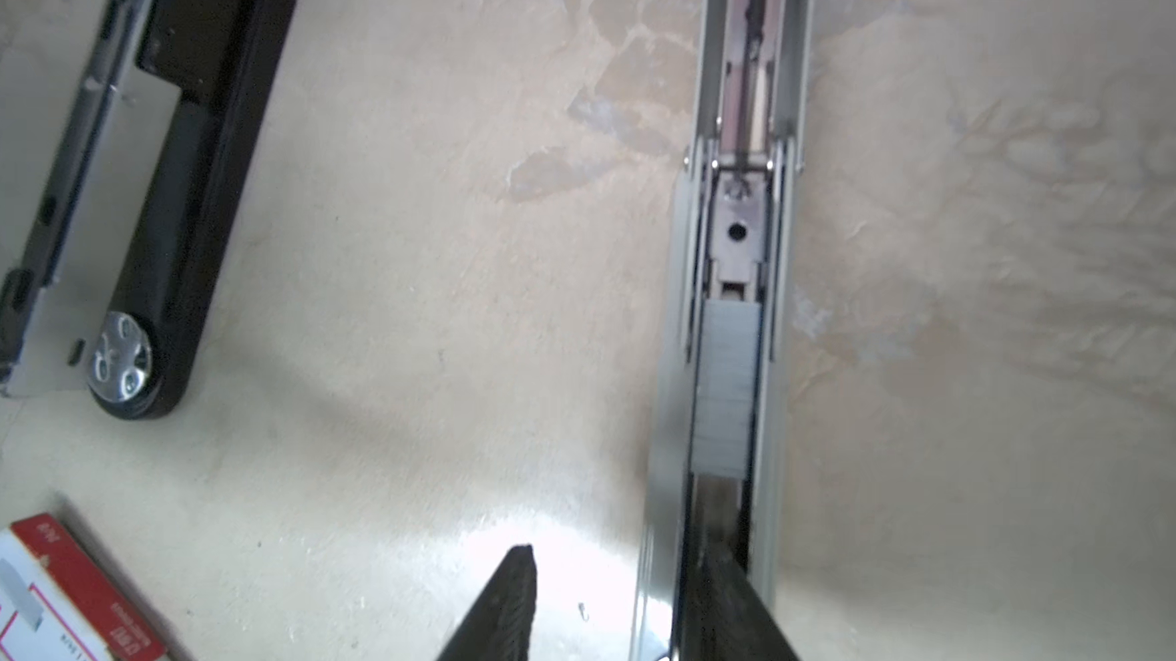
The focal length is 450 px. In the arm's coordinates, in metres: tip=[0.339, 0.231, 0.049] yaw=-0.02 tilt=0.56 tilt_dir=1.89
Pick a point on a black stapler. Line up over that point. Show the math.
Black stapler: pixel (159, 205)
Where the gripper would land: (636, 518)
Offset right in the picture: about -0.154 m
Offset up in the picture: about 0.089 m
Picture right, in the arm's axes = (cos(yaw), sin(yaw)) = (cos(-0.02), sin(-0.02)) = (1.000, -0.020)
Picture up, in the arm's axes = (-sin(yaw), cos(yaw)) = (0.020, 1.000)
Move = offset right * picture right + offset up * picture up = -0.154 * (1.000, -0.020) + 0.089 * (0.020, 1.000) = (-0.152, 0.092) m
Target = tip + move = (0.339, 0.231) + (-0.152, 0.092) = (0.187, 0.323) m
Length of the move = sqrt((-0.152)^2 + 0.092^2) = 0.178 m
Lined up before the move (within 0.02 m)? 0.178 >= 0.02, so no
